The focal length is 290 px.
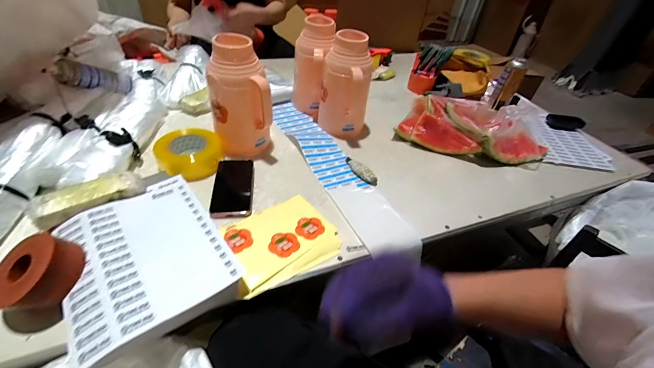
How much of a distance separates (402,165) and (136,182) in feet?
1.958

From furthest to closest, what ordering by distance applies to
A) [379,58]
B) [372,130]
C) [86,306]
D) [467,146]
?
[379,58]
[372,130]
[467,146]
[86,306]

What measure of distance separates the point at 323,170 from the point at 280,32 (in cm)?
114.2

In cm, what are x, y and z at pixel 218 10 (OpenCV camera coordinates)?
(-41.3, -66.2, 110.3)

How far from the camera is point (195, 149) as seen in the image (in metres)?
0.696

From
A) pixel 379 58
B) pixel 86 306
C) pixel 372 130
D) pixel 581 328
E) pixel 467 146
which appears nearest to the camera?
pixel 581 328

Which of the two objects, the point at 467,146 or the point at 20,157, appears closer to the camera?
the point at 20,157

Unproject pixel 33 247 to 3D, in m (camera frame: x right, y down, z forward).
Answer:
(-0.398, 0.086, 0.394)

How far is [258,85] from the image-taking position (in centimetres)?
60.5

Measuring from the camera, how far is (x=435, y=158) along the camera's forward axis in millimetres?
786

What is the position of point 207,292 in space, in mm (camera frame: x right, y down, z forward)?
(-170, 154, 412)

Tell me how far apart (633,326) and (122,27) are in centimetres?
212.3

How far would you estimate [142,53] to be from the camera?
5.474ft

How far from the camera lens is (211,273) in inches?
17.09

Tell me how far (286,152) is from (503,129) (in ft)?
1.894

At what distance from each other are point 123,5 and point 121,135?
201.9cm

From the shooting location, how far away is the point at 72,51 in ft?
3.099

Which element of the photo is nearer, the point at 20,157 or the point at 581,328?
the point at 581,328

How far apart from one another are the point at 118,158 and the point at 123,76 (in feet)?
1.230

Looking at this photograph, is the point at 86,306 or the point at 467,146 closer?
the point at 86,306

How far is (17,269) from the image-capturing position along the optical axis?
383mm

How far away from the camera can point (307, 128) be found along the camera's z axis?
2.708ft

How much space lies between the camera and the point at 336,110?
2.516ft
